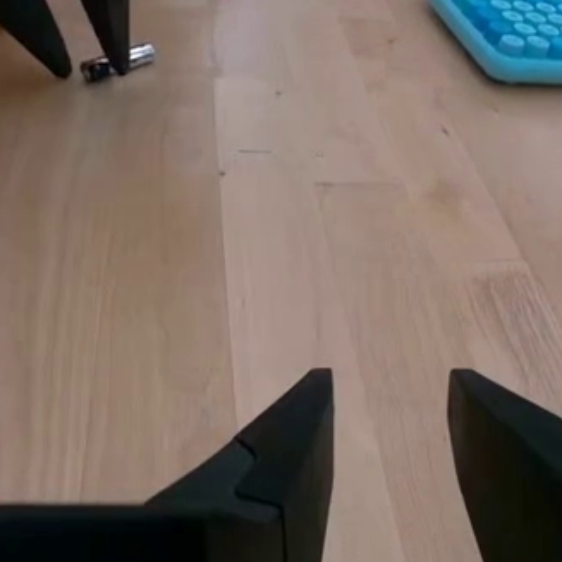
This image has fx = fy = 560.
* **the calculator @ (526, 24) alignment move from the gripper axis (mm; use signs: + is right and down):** 118, -95
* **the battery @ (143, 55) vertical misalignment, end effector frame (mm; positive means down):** -72
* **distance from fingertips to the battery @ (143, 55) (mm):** 292
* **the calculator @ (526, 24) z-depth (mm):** 381
